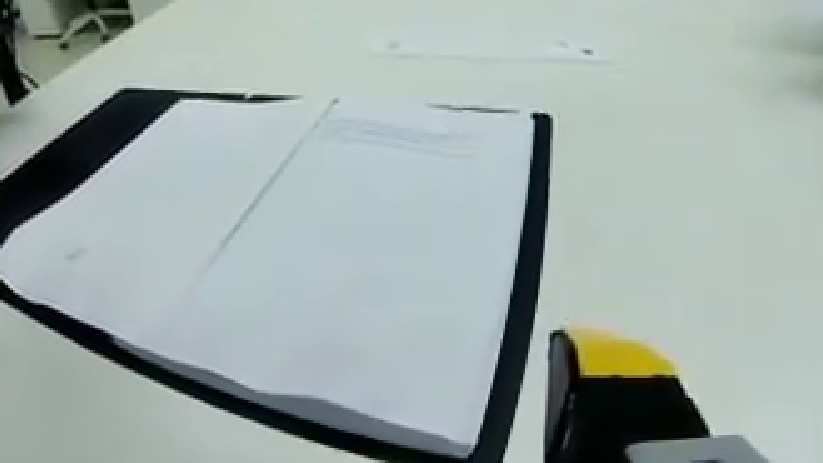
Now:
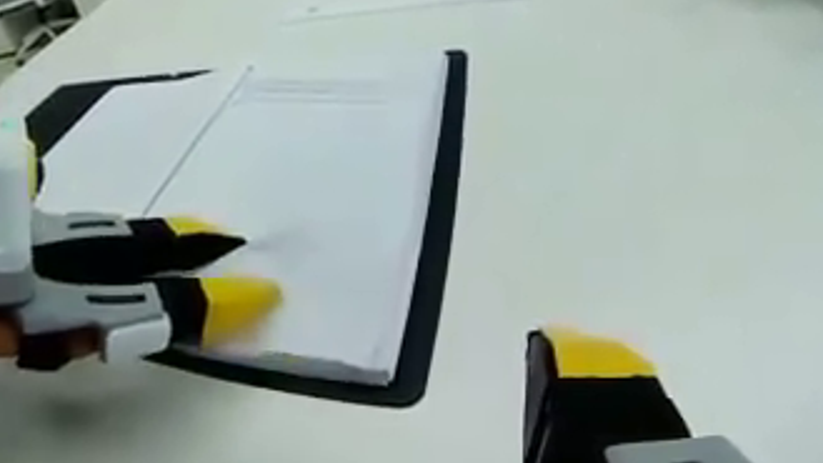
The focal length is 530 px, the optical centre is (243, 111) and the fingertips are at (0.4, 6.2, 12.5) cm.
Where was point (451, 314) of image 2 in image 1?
[529, 392]
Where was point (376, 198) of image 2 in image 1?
[464, 263]
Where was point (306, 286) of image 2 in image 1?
[387, 346]
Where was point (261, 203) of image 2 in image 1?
[344, 251]
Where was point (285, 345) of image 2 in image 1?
[361, 406]
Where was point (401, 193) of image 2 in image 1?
[488, 260]
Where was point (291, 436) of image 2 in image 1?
out of view
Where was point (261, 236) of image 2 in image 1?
[342, 286]
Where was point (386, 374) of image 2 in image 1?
[466, 447]
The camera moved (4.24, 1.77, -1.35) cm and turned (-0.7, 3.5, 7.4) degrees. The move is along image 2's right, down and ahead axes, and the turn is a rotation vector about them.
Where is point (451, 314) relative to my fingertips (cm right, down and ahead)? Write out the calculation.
Same point in image 1: (529, 392)
Lens distortion: too large to triangulate
Estimated depth ≈ 22.8 cm
Right of the camera ≈ 10.0 cm
Down from the camera ≈ 9.8 cm
Offset = (right, down, depth) - fingertips = (10.0, 9.8, 22.8) - (0.4, 6.2, 12.5) = (9.6, 3.6, 10.3) cm
Is that point where the fingertips would close? no
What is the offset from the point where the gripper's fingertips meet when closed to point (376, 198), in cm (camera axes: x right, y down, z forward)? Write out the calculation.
Same point in image 1: (464, 263)
Lens distortion: too large to triangulate
Estimated depth ≈ 30.0 cm
Right of the camera ≈ 7.8 cm
Down from the camera ≈ 5.1 cm
Offset = (right, down, depth) - fingertips = (7.8, 5.1, 30.0) - (0.4, 6.2, 12.5) = (7.4, -1.1, 17.5) cm
Is that point where the fingertips would close? no
